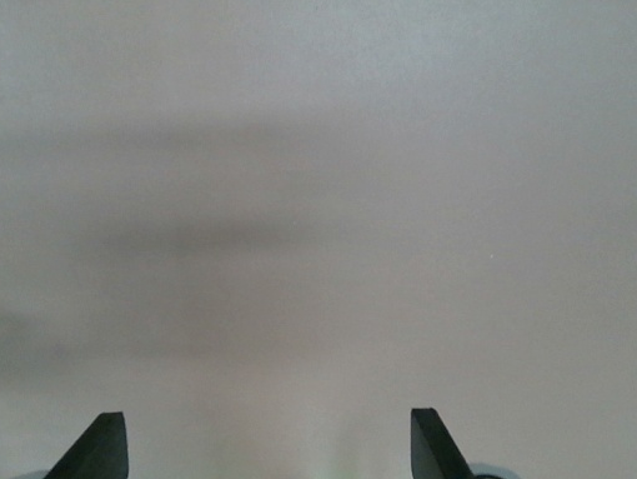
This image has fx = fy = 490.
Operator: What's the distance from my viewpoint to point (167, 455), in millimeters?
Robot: 666
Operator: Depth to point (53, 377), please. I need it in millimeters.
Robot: 622
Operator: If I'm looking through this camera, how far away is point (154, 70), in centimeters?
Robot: 50.3
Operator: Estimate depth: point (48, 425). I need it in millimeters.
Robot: 647
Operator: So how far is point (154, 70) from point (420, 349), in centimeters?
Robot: 45.2
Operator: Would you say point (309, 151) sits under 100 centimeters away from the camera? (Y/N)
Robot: Y.
